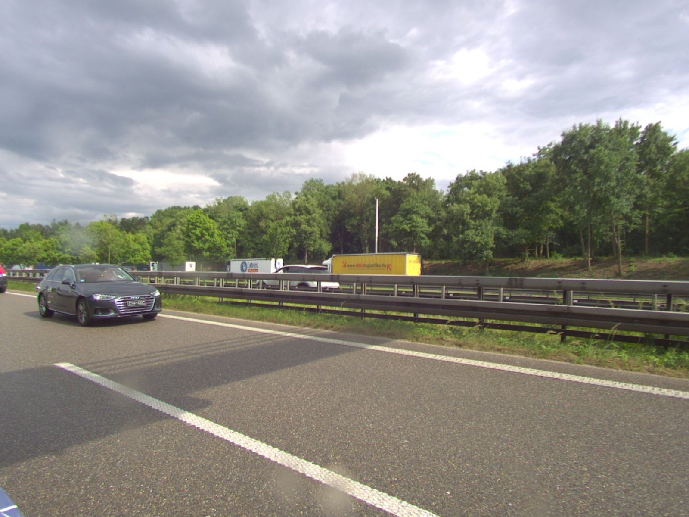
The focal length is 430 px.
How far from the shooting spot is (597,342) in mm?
7184

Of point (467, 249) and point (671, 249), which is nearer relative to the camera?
point (467, 249)

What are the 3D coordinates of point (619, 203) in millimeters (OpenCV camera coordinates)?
(25583, -5043, 42167)

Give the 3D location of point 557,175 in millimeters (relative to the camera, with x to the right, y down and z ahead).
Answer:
(23439, -8871, 49370)

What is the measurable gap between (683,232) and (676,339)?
78.4m

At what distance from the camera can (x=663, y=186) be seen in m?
48.6

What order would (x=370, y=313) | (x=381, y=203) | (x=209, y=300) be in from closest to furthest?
(x=370, y=313) < (x=209, y=300) < (x=381, y=203)

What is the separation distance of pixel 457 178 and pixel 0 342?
62.5m

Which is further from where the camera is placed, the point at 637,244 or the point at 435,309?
the point at 637,244

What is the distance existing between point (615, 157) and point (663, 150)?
19.3 ft

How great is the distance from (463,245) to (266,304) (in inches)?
1575

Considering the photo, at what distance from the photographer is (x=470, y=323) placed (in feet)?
26.8

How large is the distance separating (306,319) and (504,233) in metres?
44.4

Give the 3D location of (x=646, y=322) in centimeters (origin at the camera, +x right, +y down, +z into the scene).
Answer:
(418, 87, 630)

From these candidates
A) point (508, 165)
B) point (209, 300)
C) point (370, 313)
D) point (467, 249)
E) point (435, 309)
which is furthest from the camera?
point (508, 165)

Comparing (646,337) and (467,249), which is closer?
(646,337)

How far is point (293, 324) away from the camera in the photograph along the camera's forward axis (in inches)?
383

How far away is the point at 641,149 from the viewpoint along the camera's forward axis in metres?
46.9

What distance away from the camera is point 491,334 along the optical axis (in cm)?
802

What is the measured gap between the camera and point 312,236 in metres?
74.3

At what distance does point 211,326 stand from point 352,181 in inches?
2712

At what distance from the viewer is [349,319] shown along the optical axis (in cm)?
981

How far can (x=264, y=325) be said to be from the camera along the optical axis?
396 inches
